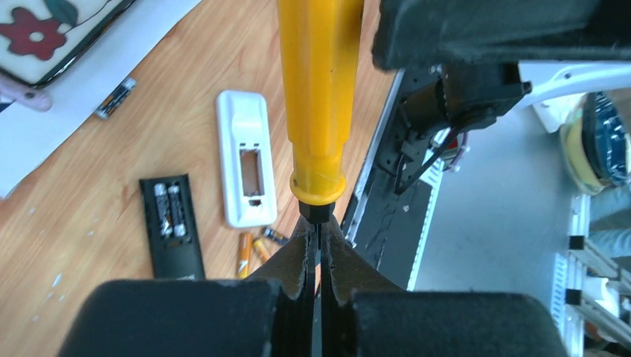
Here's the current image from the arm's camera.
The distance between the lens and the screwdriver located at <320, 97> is 78 mm.
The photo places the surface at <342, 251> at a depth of 98 mm.
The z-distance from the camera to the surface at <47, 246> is 235 mm.
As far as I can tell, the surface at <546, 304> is 562 mm from the camera.
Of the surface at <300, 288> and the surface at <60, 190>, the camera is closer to the surface at <300, 288>.
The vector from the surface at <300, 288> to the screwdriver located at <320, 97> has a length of 44 mm.
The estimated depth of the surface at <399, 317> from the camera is 33 mm.
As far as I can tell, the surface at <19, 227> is 228 mm from the camera.
